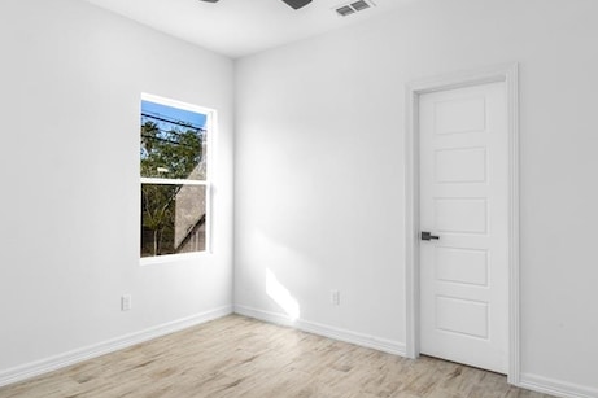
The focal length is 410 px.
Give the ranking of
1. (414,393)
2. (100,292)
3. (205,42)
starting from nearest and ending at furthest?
(414,393)
(100,292)
(205,42)

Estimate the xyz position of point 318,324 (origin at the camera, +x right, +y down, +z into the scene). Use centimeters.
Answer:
(18, 121, 396)

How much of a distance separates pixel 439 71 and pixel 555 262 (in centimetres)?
161

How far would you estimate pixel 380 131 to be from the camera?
143 inches

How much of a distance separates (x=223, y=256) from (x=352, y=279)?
1.51 m

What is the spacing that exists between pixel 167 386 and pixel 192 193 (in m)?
2.03

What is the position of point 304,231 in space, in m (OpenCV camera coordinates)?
(0.04, 0.32, 4.09)

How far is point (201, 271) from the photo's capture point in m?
4.23

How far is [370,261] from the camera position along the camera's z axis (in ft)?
12.0

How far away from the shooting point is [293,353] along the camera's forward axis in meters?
3.47

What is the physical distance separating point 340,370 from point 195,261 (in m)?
1.84

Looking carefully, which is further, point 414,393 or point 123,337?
point 123,337

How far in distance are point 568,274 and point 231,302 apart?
125 inches

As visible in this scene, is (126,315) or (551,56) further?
(126,315)

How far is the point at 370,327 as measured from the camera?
3.66 meters

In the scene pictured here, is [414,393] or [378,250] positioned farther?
[378,250]

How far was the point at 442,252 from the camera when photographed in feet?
11.2

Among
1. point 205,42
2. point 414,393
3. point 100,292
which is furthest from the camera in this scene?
point 205,42

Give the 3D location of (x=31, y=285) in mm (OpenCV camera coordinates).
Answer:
(-1963, 638, 2858)

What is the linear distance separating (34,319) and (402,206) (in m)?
2.98

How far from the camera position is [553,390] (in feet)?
9.33

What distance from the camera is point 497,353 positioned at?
3.16 metres

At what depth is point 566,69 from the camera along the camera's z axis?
2852 mm
